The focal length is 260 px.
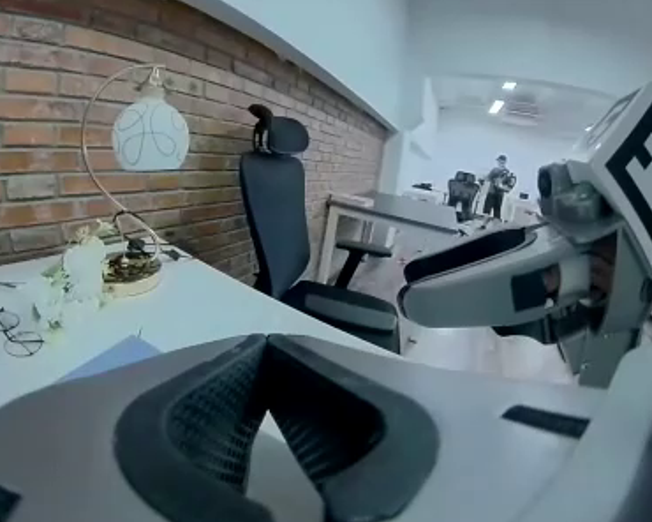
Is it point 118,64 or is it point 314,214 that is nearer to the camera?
point 118,64

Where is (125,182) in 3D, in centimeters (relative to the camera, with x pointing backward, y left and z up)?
(-54.3, 50.9, 18.9)

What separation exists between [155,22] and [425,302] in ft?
2.748

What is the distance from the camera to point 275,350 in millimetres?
104

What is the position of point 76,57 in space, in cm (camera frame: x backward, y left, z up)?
(-30.9, 52.2, 42.7)

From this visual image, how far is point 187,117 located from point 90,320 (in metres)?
0.622

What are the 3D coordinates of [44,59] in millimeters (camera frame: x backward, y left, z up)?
(-253, 556, 395)

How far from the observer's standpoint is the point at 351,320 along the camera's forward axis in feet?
2.233

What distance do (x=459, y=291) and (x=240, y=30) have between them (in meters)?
0.941

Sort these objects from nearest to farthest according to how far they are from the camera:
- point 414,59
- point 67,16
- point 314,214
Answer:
point 67,16 < point 314,214 < point 414,59

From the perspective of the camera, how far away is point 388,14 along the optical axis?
5.192 feet

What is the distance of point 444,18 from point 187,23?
9.412 ft

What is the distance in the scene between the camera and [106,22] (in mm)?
325

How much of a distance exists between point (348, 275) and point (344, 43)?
1160 millimetres

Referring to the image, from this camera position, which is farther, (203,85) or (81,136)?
(203,85)

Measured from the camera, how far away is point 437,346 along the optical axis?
178.8 centimetres

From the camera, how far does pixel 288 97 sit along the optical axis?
102.9 cm

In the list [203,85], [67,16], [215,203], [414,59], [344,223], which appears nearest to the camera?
[67,16]

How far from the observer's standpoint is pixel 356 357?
9.8 centimetres

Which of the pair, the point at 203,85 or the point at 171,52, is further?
the point at 203,85

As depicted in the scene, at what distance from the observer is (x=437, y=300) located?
0.492ft

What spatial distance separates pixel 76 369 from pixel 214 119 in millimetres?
784

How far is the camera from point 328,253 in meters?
1.861
